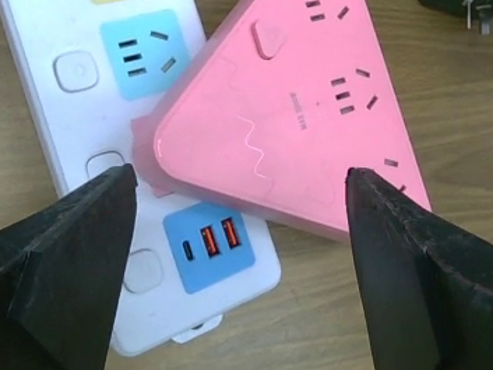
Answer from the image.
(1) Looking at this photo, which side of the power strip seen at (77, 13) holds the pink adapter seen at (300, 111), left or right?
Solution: right
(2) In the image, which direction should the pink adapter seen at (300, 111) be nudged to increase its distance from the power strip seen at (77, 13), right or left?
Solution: right
